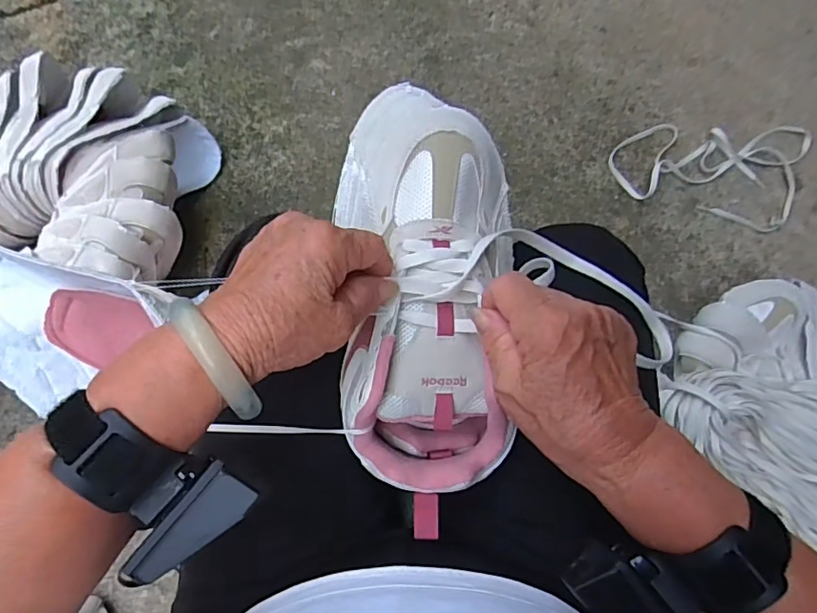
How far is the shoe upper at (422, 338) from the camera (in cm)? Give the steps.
Edge pixels: (416, 86), (425, 539)
Actual size ≈ 29.5 cm
Size in the image = sqrt((425 - 416)^2 + (539 - 86)^2) = 453 px
Focal length ≈ 530 px
Distance from the camera = focal length * actual size / size in the image = 530 * 29.5 / 453 = 34.5 cm
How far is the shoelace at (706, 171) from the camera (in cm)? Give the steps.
Edge pixels: (613, 149), (795, 198)
Actual size ≈ 28.3 cm
Size in the image = sqrt((795 - 613)^2 + (198 - 149)^2) = 188 px
Distance from the camera = focal length * actual size / size in the image = 530 * 28.3 / 188 = 79.8 cm
